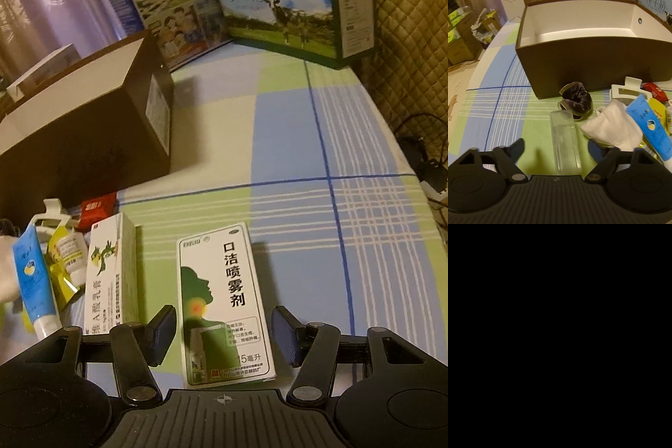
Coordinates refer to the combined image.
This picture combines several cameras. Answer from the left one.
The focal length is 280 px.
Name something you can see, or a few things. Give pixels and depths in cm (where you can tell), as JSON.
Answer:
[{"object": "quilted chair", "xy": [432, 58], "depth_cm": 42.6}, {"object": "white-green carton", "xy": [111, 269], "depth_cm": 22.8}, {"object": "blue tube", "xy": [34, 280], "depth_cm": 24.3}, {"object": "green-and-white mouth spray carton", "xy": [224, 285]}]

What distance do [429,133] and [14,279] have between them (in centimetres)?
88.7

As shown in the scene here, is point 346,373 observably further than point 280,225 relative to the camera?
No

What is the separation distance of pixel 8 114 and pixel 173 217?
474 millimetres

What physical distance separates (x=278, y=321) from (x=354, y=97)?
13.18 inches

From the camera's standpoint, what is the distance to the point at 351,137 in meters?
0.283

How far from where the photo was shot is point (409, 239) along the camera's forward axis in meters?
0.201

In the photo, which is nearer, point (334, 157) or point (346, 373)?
point (346, 373)

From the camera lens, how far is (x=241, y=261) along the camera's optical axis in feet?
0.519

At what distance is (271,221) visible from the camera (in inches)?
9.76

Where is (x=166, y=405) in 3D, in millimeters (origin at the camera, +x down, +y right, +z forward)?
(39, -13, 51)

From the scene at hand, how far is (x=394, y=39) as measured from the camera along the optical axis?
41.4 centimetres

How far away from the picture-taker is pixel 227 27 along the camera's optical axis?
504 mm

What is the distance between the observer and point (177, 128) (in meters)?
0.374

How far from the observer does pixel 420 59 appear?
1.432 ft

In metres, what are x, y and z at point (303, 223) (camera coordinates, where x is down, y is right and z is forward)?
(-0.001, 0.069, 0.238)

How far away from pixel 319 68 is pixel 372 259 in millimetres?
336

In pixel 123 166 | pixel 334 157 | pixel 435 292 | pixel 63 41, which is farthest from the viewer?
pixel 63 41
